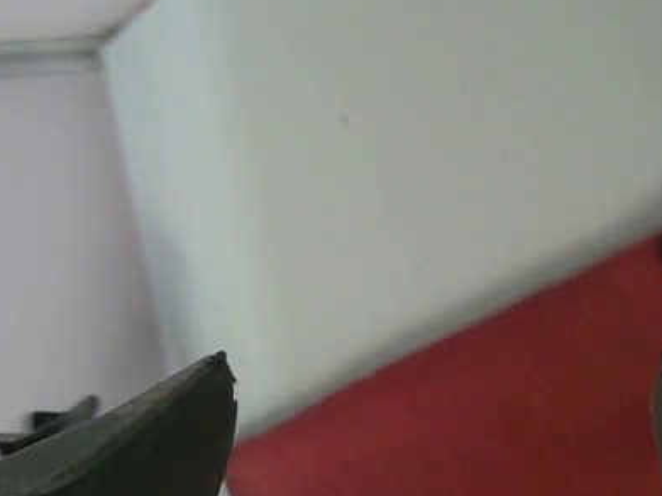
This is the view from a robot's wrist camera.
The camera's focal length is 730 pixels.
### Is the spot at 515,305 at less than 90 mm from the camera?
No

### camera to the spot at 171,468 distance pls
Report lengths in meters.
About 0.12 m

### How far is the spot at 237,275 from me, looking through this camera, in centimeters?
About 45 cm

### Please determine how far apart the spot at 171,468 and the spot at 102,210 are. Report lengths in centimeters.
About 72 cm

